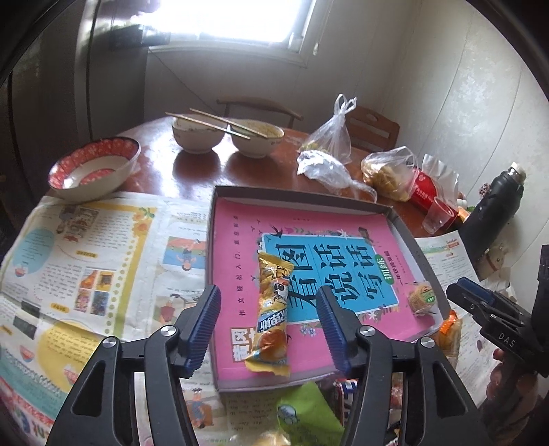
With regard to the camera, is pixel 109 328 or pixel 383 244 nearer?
pixel 109 328

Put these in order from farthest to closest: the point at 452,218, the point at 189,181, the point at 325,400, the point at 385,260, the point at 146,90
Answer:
the point at 146,90
the point at 452,218
the point at 189,181
the point at 385,260
the point at 325,400

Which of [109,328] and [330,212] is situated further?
[330,212]

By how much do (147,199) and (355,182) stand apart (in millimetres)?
347

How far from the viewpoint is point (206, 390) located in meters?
0.133

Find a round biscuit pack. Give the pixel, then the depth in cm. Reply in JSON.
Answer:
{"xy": [421, 298], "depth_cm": 21.2}

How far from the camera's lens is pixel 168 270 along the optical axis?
20.1cm

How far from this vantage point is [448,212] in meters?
0.374

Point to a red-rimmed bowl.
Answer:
(92, 168)

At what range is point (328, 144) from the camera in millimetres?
458

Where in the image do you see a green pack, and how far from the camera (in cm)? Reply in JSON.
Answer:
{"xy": [305, 410], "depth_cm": 10.8}

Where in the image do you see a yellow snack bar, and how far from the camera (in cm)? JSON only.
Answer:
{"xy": [271, 310], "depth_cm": 16.4}

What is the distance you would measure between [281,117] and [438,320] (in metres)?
1.223

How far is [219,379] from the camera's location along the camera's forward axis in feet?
0.425

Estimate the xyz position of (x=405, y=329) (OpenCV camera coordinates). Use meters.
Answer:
(0.165, 0.115, 0.203)

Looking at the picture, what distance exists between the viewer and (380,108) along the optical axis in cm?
114.3

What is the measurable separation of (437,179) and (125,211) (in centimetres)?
68.8

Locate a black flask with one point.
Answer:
[493,206]

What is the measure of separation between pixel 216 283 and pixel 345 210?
0.752 ft

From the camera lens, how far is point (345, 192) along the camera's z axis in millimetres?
368

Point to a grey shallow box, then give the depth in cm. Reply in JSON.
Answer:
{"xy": [301, 197], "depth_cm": 29.5}

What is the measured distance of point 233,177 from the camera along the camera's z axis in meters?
0.354

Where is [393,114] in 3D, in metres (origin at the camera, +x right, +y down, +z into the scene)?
(0.801, -0.786, 1.046)
